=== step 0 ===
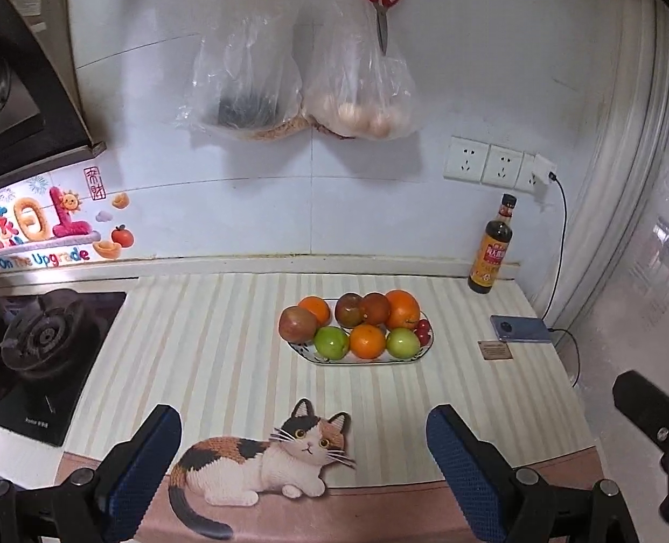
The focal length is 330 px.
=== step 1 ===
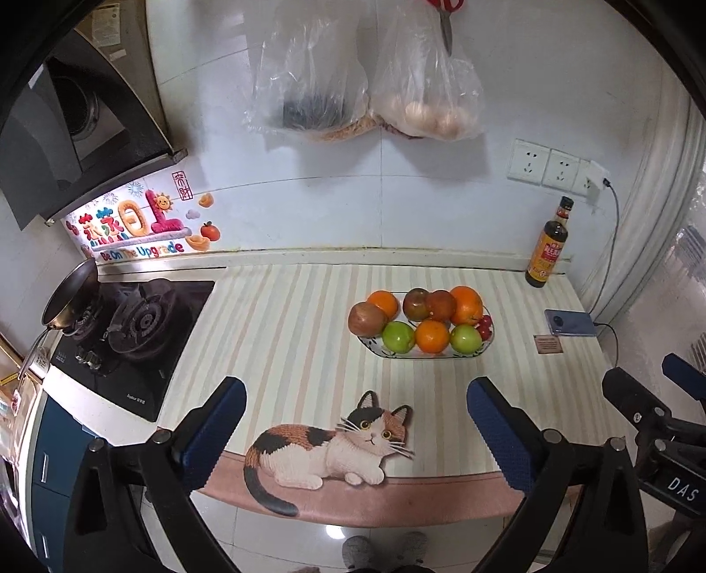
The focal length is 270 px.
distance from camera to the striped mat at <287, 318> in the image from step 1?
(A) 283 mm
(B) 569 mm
B
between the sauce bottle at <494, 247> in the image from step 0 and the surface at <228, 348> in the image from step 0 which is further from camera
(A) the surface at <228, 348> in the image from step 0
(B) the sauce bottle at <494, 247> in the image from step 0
B
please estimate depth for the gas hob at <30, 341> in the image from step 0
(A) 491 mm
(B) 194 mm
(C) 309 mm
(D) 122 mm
A
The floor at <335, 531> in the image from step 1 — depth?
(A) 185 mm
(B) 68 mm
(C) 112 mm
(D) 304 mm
D
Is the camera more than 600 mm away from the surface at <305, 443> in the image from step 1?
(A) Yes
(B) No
B
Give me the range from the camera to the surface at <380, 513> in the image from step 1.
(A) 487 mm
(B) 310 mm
B
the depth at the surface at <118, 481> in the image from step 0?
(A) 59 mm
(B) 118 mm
A
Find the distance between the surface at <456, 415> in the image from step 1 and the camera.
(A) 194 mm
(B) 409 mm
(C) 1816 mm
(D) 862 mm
B
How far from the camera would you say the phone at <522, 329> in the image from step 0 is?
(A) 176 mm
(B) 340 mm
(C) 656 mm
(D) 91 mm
C
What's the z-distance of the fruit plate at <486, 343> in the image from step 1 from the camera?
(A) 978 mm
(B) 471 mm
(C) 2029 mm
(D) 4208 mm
B
